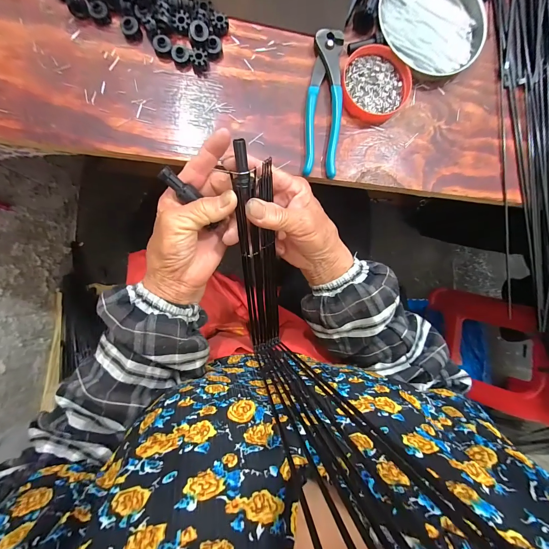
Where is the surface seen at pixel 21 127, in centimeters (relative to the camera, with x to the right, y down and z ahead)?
(-25.7, -14.9, 27.2)

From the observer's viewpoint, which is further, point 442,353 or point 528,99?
point 528,99

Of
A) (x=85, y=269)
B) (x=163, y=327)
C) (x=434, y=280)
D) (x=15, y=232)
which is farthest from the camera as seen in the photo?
(x=434, y=280)

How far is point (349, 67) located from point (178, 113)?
0.204 m

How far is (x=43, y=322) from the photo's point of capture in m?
0.904

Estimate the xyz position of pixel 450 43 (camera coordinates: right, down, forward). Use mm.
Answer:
(214, -281, 327)

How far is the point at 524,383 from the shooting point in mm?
1088

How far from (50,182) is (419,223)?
4.281 feet

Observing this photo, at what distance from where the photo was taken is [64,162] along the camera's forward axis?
0.925 m

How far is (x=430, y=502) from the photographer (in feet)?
0.478

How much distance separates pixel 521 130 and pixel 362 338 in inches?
13.26

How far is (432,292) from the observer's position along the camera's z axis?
118.3 centimetres

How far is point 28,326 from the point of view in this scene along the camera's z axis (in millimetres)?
841

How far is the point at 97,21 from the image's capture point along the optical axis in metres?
0.285

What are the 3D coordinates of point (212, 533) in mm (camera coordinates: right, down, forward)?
(-30, 124, 129)

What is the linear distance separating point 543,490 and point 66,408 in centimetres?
34.4

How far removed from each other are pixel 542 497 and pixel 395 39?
43.9 cm

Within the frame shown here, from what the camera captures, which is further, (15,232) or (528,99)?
(15,232)

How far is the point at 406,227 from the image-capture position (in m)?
1.178

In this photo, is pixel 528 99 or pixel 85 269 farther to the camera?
pixel 85 269

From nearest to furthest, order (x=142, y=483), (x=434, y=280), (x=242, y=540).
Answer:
1. (x=242, y=540)
2. (x=142, y=483)
3. (x=434, y=280)

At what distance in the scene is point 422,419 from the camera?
20.2cm

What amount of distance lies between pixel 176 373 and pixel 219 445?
0.456ft
